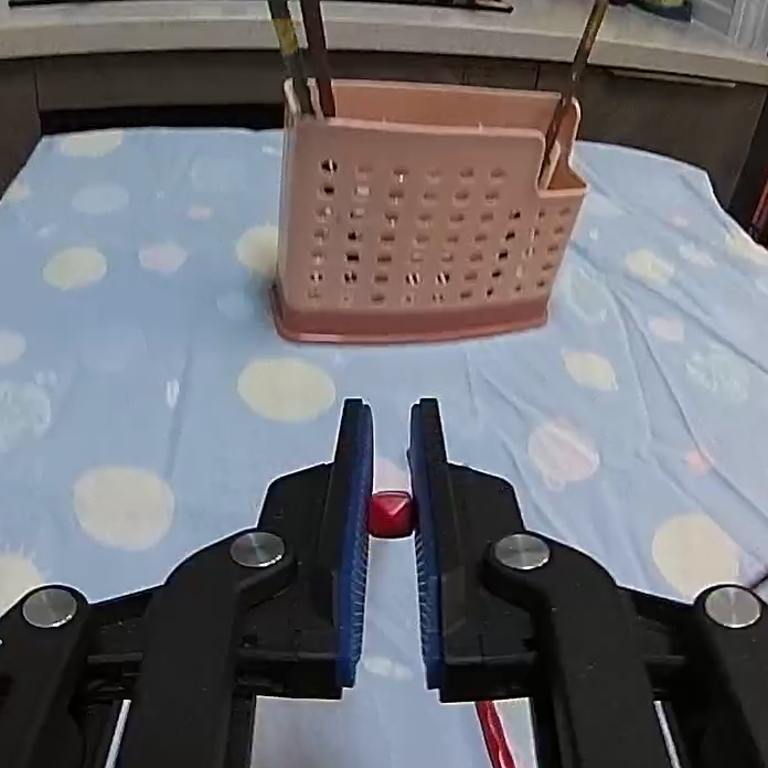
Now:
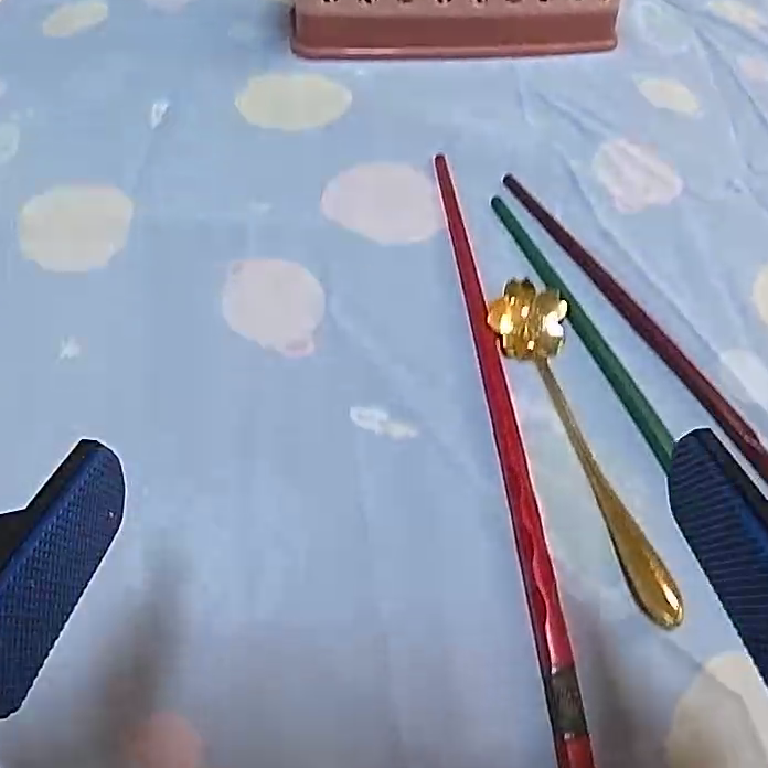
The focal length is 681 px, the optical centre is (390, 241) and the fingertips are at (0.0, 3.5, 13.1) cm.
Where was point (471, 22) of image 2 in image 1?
[430, 315]
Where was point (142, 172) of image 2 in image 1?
[170, 457]
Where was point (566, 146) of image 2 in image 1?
[507, 431]
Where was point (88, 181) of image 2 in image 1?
[126, 463]
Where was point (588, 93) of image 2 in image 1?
[525, 375]
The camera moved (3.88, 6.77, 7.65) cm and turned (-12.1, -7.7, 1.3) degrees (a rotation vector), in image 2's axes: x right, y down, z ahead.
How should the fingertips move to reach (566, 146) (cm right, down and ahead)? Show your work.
In image 1: (507, 431)
Lens distortion: too large to triangulate
Depth by eye: about 29.1 cm
Right of the camera: about 7.8 cm
Down from the camera: about -4.2 cm
Offset = (right, down, depth) - fingertips = (7.8, -4.2, 29.1) - (0.0, 3.5, 13.1) = (7.8, -7.7, 16.0) cm
Would the fingertips close on that exact spot? no
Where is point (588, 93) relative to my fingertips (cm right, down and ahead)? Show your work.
In image 1: (525, 375)
Lens distortion: too large to triangulate
Depth by eye: about 32.5 cm
Right of the camera: about 9.9 cm
Down from the camera: about -7.4 cm
Offset = (right, down, depth) - fingertips = (9.9, -7.4, 32.5) - (0.0, 3.5, 13.1) = (9.9, -10.9, 19.4) cm
Would the fingertips close on that exact spot? no
